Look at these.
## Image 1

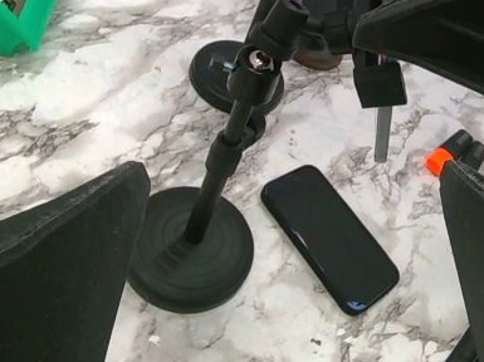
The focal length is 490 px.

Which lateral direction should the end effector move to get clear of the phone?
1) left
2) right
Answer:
1)
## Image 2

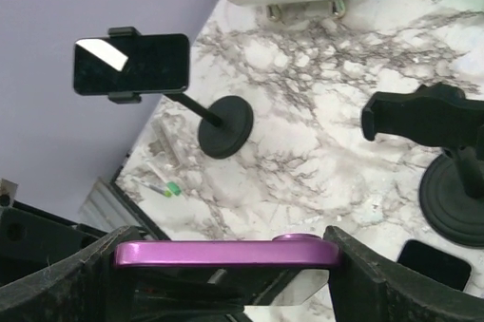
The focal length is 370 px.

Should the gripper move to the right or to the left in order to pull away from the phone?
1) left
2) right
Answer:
2)
